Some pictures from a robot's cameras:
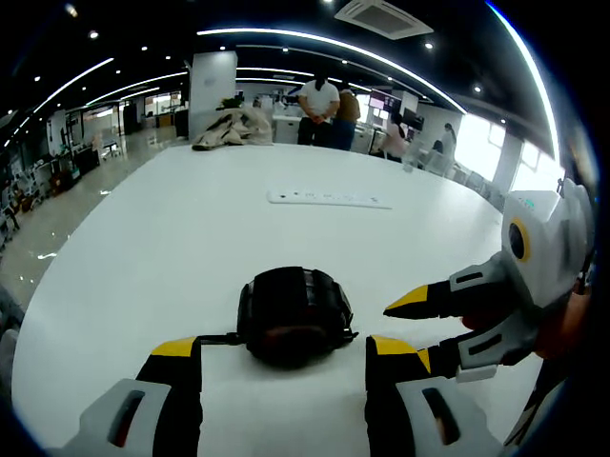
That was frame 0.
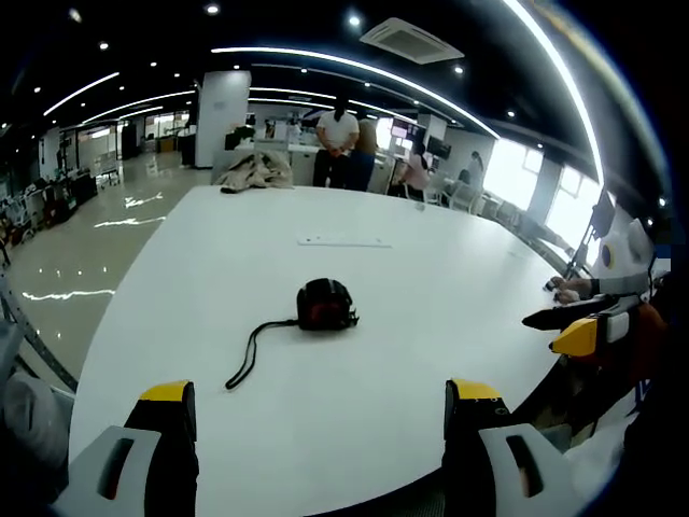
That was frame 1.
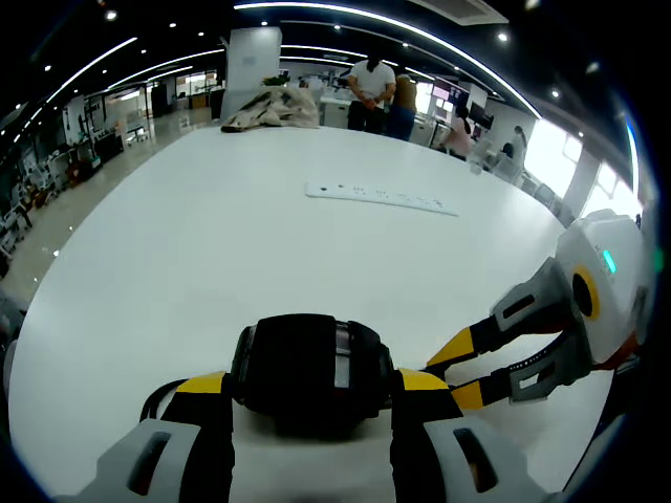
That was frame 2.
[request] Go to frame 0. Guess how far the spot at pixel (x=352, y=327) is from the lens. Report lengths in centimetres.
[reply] The distance between the lens and the spot at pixel (x=352, y=327) is 19.9 centimetres.
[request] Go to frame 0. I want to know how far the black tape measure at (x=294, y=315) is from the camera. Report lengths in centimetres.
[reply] The estimated depth of the black tape measure at (x=294, y=315) from the camera is 12.2 centimetres.
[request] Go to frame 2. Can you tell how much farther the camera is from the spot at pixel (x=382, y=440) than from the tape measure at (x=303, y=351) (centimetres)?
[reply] How much farther the spot at pixel (x=382, y=440) is than the tape measure at (x=303, y=351) from the camera: 4.2 centimetres.
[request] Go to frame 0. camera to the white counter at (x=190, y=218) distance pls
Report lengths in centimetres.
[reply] From where the picture was taken, the white counter at (x=190, y=218) is about 32.0 centimetres away.
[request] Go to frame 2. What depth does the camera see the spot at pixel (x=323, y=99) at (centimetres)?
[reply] The spot at pixel (x=323, y=99) sits 252.3 centimetres from the camera.
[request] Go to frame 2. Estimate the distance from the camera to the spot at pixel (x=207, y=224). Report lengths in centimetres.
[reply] The estimated depth of the spot at pixel (x=207, y=224) from the camera is 25.8 centimetres.
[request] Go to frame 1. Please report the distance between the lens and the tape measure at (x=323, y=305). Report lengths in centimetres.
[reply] Relative to the camera, the tape measure at (x=323, y=305) sits at a depth of 34.4 centimetres.
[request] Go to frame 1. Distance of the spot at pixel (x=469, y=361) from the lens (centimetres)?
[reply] The photo places the spot at pixel (x=469, y=361) at a depth of 36.3 centimetres.
